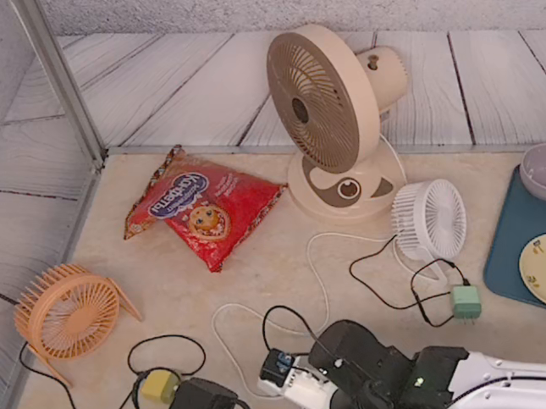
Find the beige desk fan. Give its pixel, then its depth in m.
(334, 100), 0.924 m
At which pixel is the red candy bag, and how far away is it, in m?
(217, 212), 1.061 m
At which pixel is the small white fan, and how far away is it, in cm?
(430, 218), 98.5 cm
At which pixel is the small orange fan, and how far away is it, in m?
(66, 312), 0.895 m
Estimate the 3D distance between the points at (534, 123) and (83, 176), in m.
0.885
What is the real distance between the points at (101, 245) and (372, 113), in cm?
53.5
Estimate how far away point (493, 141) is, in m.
1.270
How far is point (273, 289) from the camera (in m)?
1.037
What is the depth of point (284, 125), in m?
1.076
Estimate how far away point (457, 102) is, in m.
1.193
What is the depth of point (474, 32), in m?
1.081
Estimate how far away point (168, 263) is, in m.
1.072
